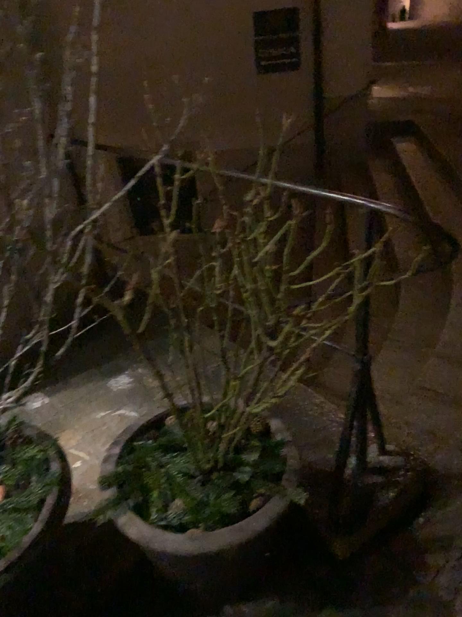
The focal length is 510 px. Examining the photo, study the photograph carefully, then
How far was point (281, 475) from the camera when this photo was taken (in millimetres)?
1249

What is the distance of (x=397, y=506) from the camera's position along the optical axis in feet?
5.16

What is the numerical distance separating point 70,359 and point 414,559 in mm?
1567

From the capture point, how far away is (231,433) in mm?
1236

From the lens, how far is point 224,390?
1172 millimetres

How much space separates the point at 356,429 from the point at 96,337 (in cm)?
134

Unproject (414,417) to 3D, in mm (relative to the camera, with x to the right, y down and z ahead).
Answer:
(792, 495, 2209)

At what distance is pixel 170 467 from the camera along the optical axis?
1263 millimetres

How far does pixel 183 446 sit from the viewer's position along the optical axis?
51.9 inches

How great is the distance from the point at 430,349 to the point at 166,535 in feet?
6.35

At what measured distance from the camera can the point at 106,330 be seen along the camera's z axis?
248 cm

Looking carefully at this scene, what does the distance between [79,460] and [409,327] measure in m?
2.22

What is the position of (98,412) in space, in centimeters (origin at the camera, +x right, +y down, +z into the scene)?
(-51, 43, 200)

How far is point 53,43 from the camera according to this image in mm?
1001

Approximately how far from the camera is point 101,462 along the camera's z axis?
1.72 metres

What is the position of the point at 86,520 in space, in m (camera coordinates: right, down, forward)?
(-0.34, 0.53, 1.23)
